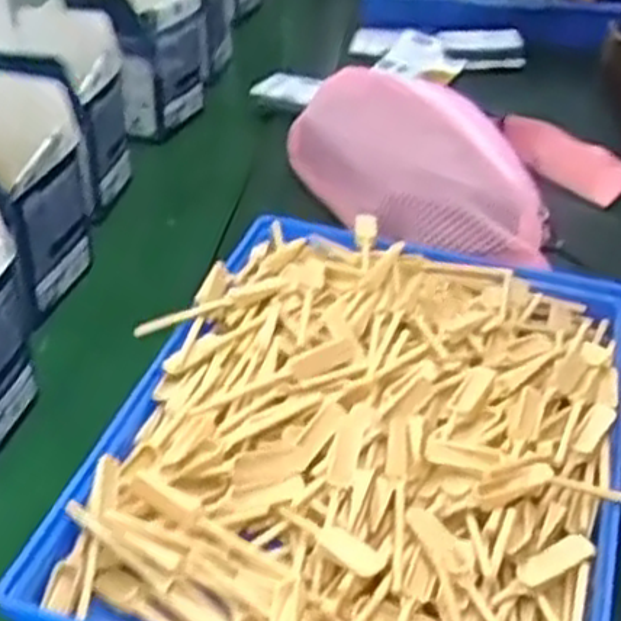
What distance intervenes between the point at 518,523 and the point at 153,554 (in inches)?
6.16

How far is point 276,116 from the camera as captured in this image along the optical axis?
82.2cm

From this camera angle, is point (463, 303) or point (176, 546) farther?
point (463, 303)

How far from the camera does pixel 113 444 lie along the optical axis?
49.5 centimetres

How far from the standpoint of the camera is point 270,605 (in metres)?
0.400

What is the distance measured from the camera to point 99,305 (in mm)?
819

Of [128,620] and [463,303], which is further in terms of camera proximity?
[463,303]

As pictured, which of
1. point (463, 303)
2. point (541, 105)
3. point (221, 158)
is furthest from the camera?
point (541, 105)

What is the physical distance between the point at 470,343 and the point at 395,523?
12.3 centimetres

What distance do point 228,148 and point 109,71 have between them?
146mm

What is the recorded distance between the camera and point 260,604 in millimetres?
403

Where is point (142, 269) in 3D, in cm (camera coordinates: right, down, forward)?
(-14.3, -3.5, 82.5)

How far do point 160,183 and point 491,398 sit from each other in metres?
0.425

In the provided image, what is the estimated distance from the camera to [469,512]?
16.43 inches

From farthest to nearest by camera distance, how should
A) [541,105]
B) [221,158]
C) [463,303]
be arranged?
[541,105], [221,158], [463,303]

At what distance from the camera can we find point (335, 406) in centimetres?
46.3

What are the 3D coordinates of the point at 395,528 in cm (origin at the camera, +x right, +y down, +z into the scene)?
(3.6, 9.4, 41.2)

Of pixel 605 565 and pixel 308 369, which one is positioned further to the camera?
pixel 308 369

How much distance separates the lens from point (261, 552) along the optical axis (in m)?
0.422

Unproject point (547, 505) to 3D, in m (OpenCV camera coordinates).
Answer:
(0.106, 0.087, 0.430)

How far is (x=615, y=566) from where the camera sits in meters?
0.404

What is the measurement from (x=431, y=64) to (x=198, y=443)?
0.580 m
